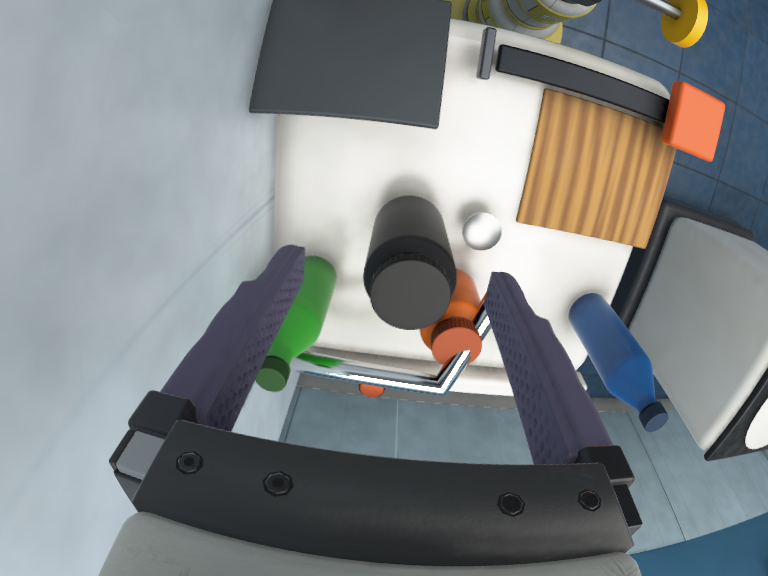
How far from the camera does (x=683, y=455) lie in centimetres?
142.1

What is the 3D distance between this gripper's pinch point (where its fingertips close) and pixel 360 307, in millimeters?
404

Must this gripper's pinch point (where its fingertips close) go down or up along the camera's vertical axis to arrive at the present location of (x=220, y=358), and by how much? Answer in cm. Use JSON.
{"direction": "down", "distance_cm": 2.3}

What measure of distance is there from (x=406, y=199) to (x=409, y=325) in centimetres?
17.3

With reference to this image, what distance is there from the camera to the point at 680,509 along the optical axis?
3.773ft

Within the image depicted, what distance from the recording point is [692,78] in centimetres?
101.4

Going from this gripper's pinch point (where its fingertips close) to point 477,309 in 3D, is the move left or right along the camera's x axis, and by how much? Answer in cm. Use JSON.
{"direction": "right", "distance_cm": 10.4}

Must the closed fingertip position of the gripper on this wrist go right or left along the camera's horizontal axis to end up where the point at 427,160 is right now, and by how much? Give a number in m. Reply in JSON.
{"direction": "right", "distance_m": 0.048}

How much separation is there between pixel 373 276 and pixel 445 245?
0.079m

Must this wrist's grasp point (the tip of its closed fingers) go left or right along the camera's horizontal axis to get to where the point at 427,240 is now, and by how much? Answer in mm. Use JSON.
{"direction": "right", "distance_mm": 34}

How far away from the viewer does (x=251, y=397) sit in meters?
0.491

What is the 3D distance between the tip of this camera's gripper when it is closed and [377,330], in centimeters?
42.5

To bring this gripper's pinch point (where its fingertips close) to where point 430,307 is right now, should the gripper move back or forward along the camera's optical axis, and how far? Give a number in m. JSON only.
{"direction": "forward", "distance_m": 0.184}

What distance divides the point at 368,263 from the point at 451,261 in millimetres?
79

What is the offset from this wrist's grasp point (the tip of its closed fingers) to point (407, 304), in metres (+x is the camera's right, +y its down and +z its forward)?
(0.016, 0.020, 0.184)

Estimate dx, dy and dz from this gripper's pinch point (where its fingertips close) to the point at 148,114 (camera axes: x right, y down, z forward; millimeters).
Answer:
(-149, -100, 22)

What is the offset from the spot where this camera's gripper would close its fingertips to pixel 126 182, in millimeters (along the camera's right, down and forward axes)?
(-154, -56, 16)

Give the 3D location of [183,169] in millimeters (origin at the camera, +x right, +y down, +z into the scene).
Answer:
(-146, -86, 249)

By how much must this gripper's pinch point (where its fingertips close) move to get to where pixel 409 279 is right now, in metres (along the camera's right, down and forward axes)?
(0.017, -0.002, 0.171)

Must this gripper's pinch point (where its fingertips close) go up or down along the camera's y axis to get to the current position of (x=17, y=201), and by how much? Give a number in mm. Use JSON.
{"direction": "up", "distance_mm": 30}
